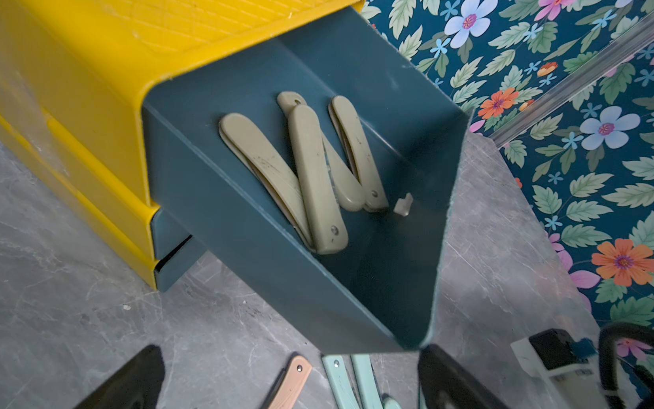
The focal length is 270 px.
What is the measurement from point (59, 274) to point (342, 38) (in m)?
0.302

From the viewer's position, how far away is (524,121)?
2.575 ft

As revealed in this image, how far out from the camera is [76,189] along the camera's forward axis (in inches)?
6.69

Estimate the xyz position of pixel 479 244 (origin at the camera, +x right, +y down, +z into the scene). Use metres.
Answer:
(0.280, 0.071, 0.533)

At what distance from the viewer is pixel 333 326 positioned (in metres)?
0.112

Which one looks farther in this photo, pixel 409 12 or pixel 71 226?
pixel 409 12

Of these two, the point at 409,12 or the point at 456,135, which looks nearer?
the point at 456,135

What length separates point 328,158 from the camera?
18.5 cm

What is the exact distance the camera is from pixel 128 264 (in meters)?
0.230

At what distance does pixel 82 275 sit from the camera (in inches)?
8.30

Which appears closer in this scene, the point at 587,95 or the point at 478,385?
the point at 478,385

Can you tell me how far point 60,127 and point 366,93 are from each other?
21.0cm

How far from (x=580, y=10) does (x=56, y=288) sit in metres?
0.906

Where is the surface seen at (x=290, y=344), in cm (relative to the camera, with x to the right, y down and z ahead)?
(-4.0, 13.7, 27.3)

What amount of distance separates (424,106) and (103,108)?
0.212 metres

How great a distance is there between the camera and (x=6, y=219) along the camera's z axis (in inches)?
7.90

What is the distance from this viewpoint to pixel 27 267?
19.5cm
